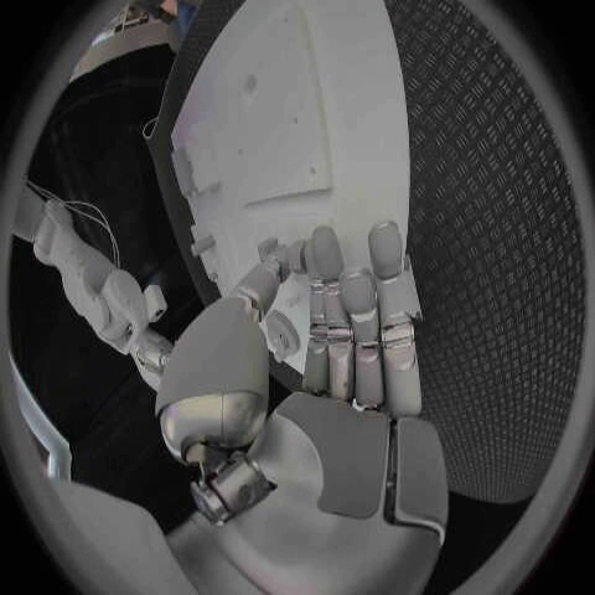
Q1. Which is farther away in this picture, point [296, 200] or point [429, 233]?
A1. Point [296, 200]

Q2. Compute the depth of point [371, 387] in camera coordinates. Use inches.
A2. 3.2 in

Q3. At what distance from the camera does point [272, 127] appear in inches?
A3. 3.9 in

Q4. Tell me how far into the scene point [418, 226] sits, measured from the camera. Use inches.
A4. 3.3 in

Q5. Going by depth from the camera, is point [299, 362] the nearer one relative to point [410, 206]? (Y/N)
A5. N

